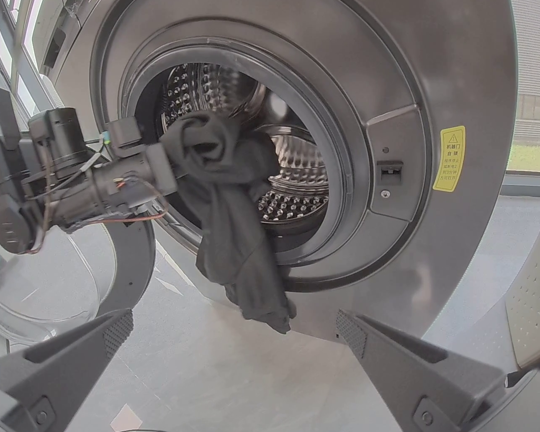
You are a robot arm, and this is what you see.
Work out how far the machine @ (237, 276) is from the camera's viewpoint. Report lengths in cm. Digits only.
30.7
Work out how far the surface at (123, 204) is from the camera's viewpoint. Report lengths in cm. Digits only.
17.7
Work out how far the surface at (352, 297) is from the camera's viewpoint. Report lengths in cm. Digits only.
32.0
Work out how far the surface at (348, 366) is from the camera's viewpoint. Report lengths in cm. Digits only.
44.8
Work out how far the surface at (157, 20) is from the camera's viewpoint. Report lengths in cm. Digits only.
13.9
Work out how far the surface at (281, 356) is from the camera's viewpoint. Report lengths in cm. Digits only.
50.5
